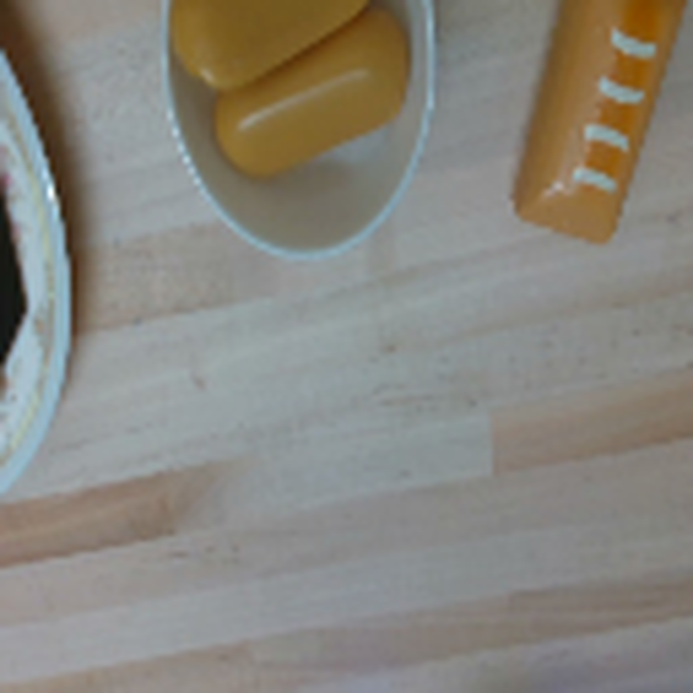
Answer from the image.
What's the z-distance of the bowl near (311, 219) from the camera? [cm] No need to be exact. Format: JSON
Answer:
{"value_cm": 30}
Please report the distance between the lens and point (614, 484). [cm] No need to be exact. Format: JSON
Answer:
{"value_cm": 40}
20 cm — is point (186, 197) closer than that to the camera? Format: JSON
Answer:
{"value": false}
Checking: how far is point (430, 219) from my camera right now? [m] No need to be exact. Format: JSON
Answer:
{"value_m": 0.34}
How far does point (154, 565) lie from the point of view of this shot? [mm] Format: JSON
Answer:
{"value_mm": 419}
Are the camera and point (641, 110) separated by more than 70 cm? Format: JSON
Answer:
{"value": false}
